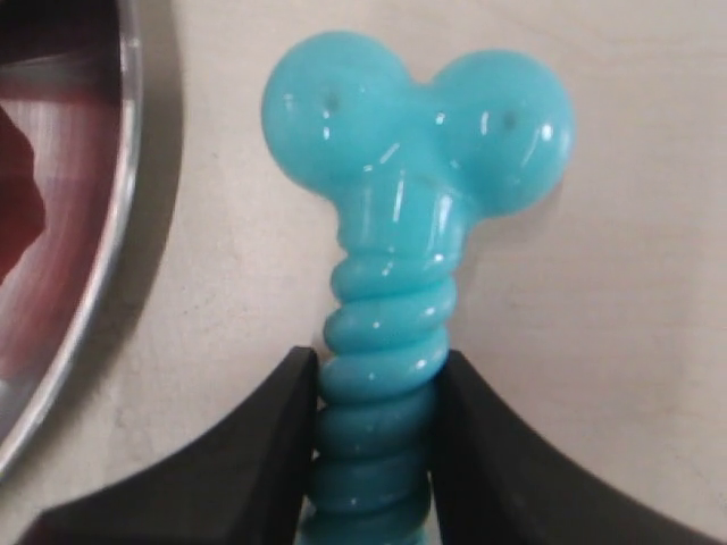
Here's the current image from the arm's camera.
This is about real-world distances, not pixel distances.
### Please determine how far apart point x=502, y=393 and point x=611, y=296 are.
~3.4 cm

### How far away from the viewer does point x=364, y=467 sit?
About 9.8 cm from the camera.

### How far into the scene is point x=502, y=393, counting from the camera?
13.1 cm, roughly.

